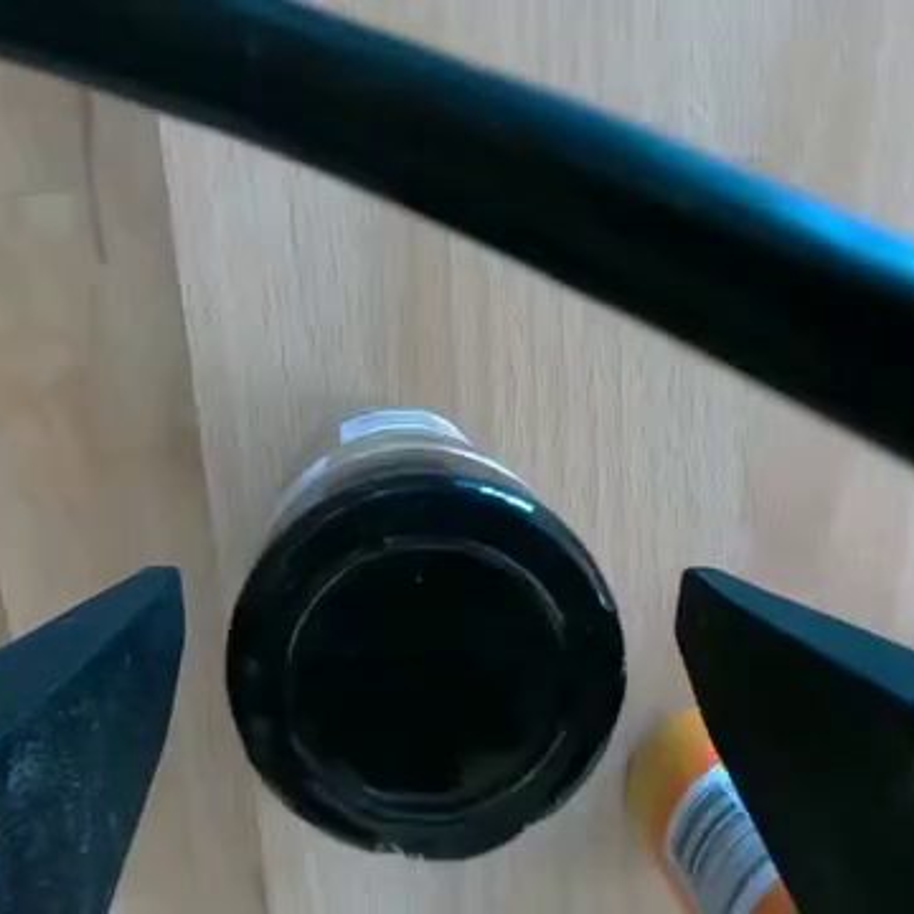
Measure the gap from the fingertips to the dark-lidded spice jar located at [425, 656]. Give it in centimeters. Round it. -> approx 2 centimeters
